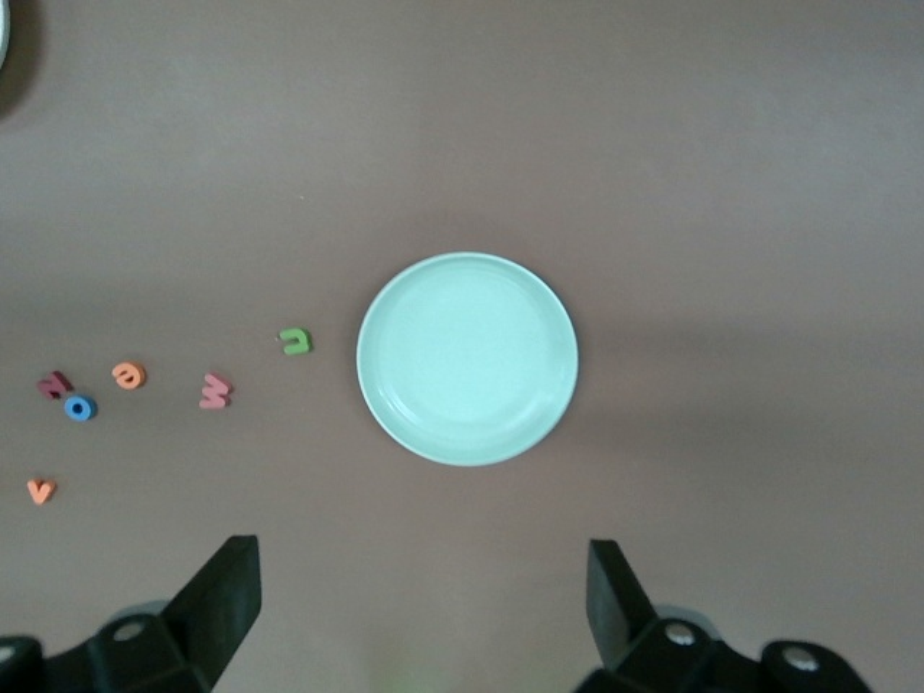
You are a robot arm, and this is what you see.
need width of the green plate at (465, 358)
Approx. 20.0 centimetres.
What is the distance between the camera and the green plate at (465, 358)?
Approx. 52.1 centimetres.
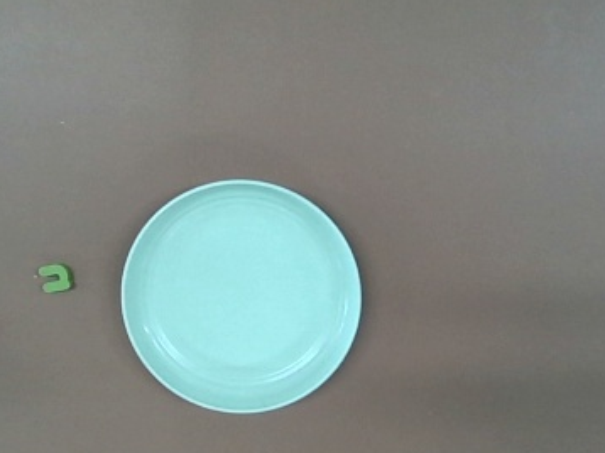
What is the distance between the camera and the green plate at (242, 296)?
Approx. 56.0 centimetres.
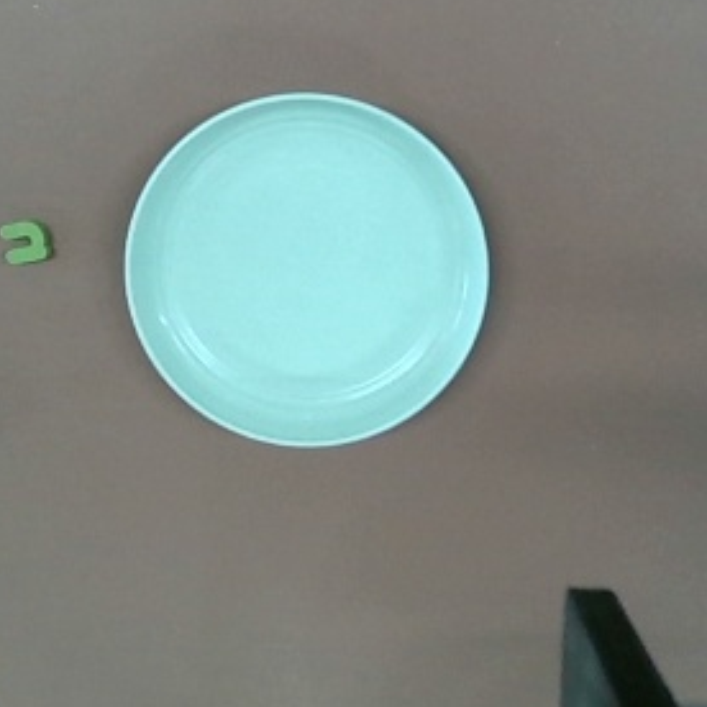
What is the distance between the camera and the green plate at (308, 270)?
Approx. 56.0 centimetres.
